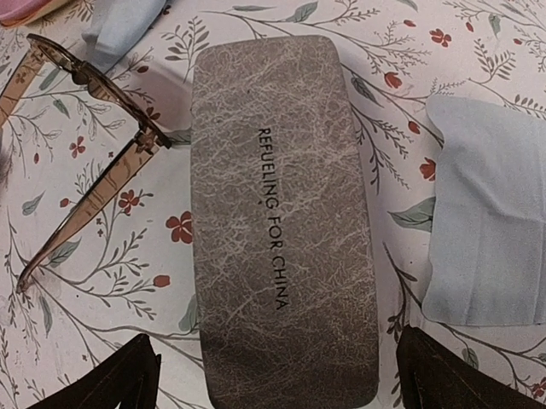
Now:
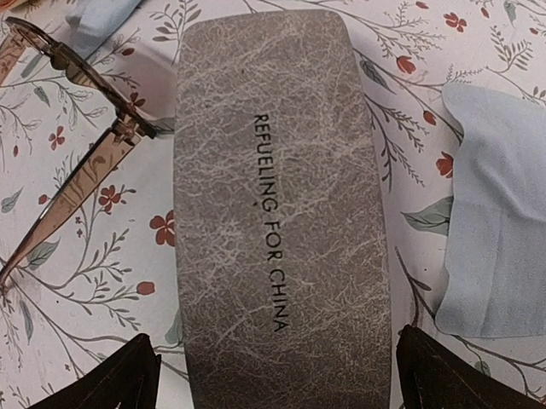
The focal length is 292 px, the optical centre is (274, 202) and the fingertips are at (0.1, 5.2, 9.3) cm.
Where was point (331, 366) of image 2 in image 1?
[325, 341]
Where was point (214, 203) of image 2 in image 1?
[226, 202]
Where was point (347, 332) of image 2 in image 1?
[338, 310]
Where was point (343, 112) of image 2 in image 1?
[333, 126]
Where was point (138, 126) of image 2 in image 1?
[157, 137]
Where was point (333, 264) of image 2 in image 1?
[325, 252]
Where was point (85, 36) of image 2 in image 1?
[102, 54]
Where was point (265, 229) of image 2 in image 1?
[268, 223]
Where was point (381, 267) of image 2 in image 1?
[366, 254]
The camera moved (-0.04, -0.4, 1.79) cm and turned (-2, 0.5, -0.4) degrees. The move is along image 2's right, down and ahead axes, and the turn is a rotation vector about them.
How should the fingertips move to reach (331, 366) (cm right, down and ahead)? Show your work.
In image 1: (325, 341)
Lens distortion: too large to triangulate
Depth by eye ≈ 7.6 cm
Right of the camera ≈ 1.7 cm
Down from the camera ≈ 4.9 cm
Offset = (right, down, depth) − fingertips = (1.7, 4.9, 7.6) − (0.1, 5.2, 9.3) = (1.6, -0.3, -1.7) cm
Between the fingers? maybe
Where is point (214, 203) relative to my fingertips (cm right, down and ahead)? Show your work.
In image 1: (226, 202)
Lens distortion: small
Without the rotation = (226, 202) rotated by (2, -0.5, 0.4) degrees = (223, 191)
Parallax in y = 191 − 203 = -12 px
Pixels from centre = 191 − 202 = -11 px
Depth = (focal length × move down − pixels from centre × move ahead) / parallax = (292 × (-0.4) − (-11) × 1.79) / (-12) = (-116.8 − (-19.69)) / (-12) = -97.11 / (-12) = 8.1 cm
Right of the camera = (x − centre x) × depth / focal length = (214 − 274) × 8.1 / 292 = -1.7 cm
Down from the camera = (y − centre y) × depth / focal length = (203 − 202) × 8.1 / 292 = 0.0 cm
Offset = (right, down, depth) − fingertips = (-1.7, 0.0, 8.1) − (0.1, 5.2, 9.3) = (-1.8, -5.2, -1.2) cm
Between the fingers? no
